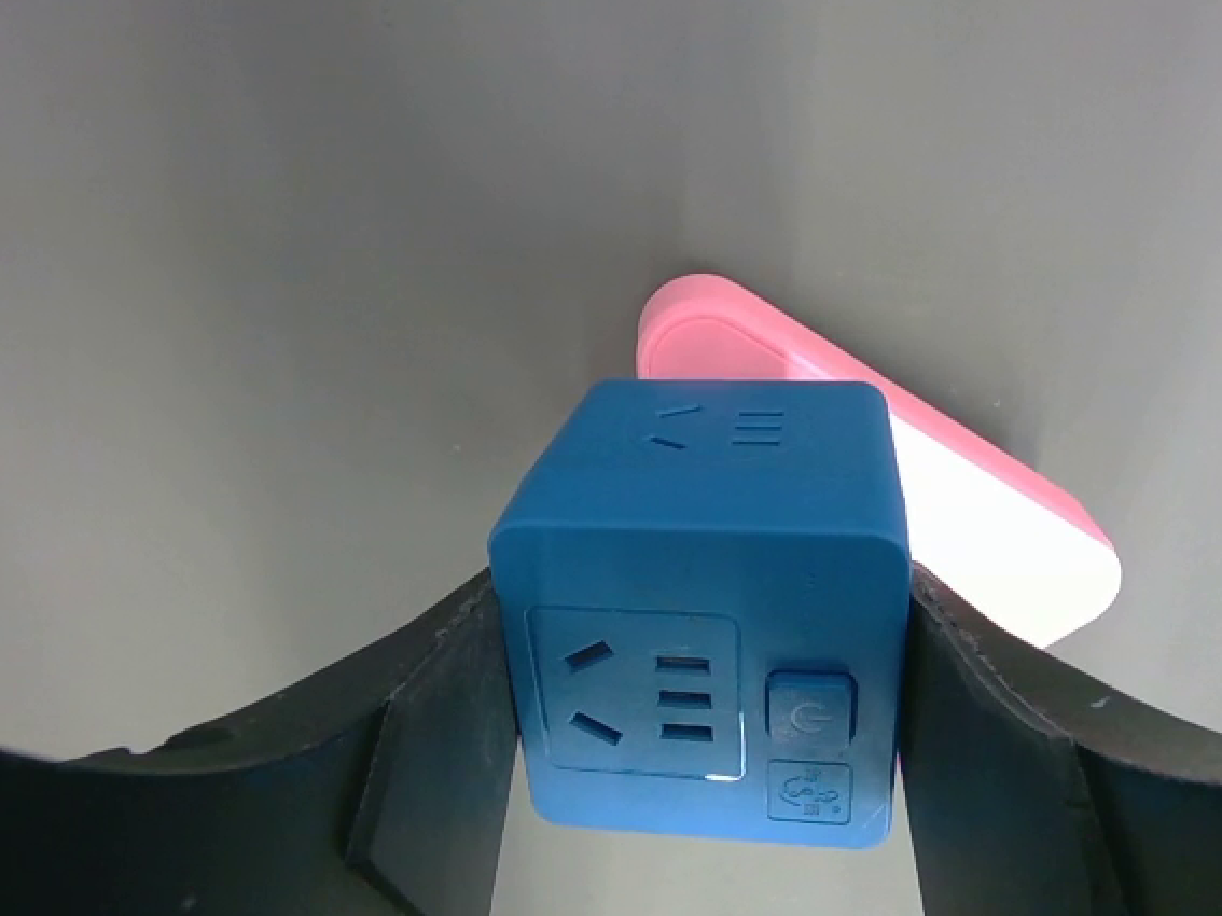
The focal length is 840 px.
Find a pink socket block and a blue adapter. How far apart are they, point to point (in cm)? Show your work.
Pink socket block: pixel (1003, 535), depth ≈ 20.4 cm
Blue adapter: pixel (701, 557), depth ≈ 11.0 cm
Gap in the image plane ≈ 7.4 cm
Depth gap = 20.4 - 11.0 = 9.4 cm
Distance = sqrt(gap in the image plane^2 + depth gap^2) = sqrt(7.4^2 + 9.4^2) = 12.0 cm
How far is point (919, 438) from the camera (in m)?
0.20
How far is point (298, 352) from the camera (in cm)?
19.0
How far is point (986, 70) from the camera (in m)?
0.20
